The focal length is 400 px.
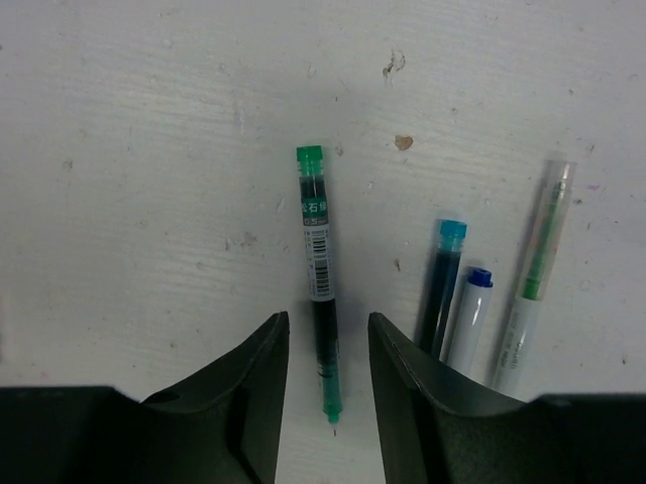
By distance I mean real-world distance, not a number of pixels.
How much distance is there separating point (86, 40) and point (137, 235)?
7.1cm

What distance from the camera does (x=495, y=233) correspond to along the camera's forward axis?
0.155 metres

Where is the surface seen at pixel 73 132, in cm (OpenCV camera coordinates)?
(-9.6, -4.3, 14.6)

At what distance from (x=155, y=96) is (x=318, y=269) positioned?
8.7cm

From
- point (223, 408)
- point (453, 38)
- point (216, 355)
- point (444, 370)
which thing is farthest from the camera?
point (216, 355)

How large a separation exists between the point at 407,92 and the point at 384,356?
0.093m

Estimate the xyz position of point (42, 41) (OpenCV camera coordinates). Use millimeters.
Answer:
(-102, -73, 139)

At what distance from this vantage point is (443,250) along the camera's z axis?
153 mm

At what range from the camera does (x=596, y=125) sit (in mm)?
144

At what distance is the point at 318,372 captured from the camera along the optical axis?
16.7 cm

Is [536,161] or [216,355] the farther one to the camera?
[216,355]

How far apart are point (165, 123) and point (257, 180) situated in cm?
4.0

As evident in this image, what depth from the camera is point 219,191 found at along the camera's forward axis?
152 millimetres

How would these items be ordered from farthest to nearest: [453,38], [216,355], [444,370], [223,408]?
1. [216,355]
2. [453,38]
3. [444,370]
4. [223,408]

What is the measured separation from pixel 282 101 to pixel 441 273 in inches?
3.47

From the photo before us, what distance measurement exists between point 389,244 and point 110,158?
11.1cm

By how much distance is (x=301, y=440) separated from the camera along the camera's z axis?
179 millimetres

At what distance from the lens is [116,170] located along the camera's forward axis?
15.0 centimetres

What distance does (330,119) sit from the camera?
14.5cm

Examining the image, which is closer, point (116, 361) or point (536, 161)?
point (536, 161)

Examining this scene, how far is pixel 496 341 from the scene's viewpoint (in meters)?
0.166

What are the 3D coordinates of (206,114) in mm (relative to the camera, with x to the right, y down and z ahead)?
(-46, -49, 145)
